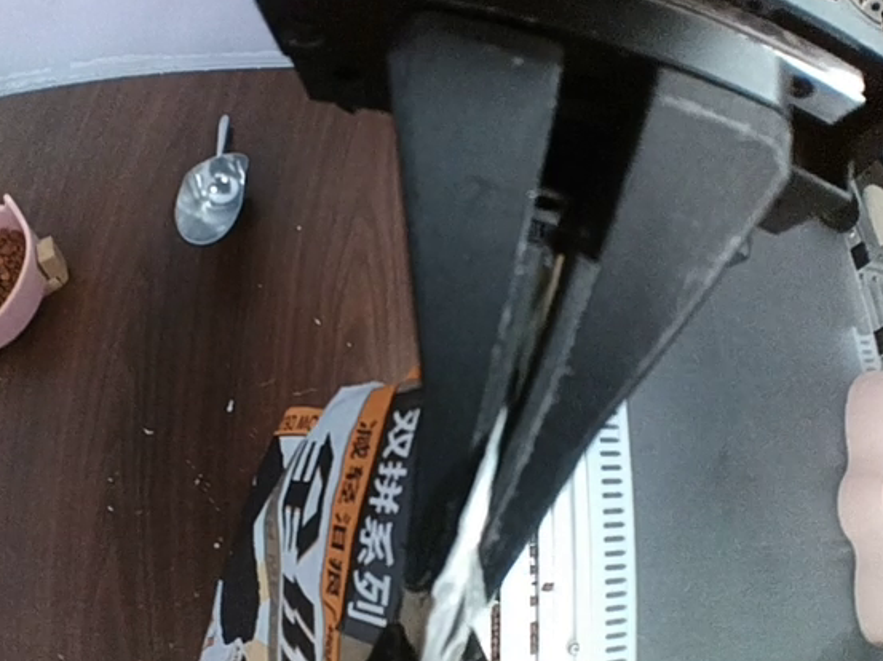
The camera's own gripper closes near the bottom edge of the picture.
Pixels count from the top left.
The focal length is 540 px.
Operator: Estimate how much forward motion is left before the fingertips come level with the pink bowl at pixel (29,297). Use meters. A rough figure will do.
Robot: 0.28 m.
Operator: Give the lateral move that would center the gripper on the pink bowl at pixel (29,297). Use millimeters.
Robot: 326 mm left.
